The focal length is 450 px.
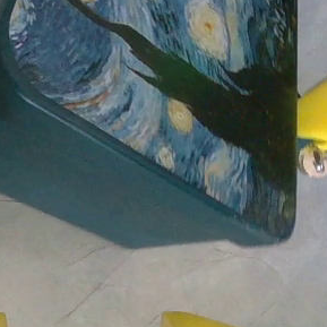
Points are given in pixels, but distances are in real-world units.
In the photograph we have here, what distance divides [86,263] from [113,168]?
0.269 feet

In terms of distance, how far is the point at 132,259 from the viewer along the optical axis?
212mm

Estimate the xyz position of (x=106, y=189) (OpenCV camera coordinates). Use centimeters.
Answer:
(-1.8, 0.8, 13.9)

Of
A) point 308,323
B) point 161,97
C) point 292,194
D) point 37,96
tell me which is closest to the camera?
point 37,96

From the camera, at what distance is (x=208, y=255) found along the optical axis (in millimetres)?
257

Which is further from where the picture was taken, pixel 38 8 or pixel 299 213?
pixel 299 213

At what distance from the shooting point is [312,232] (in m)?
0.36

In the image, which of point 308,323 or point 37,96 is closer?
point 37,96

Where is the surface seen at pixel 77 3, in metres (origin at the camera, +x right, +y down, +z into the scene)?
(-0.022, -0.041, 0.113)

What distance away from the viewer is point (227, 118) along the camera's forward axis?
0.15 metres

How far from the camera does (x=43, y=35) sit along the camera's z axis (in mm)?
103

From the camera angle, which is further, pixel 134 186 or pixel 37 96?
pixel 134 186

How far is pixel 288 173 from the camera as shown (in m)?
0.17

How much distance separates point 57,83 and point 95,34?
20 mm

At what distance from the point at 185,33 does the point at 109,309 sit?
121 millimetres

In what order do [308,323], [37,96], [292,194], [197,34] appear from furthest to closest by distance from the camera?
1. [308,323]
2. [292,194]
3. [197,34]
4. [37,96]

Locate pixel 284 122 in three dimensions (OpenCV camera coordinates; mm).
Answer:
(45, -15, 179)

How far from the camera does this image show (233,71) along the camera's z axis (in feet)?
0.53

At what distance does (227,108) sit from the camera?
0.15 metres

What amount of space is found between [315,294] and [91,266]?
21.0 cm

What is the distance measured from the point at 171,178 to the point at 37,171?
4.2 centimetres

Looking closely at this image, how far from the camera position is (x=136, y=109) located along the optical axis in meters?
0.12

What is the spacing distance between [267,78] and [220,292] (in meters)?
0.13
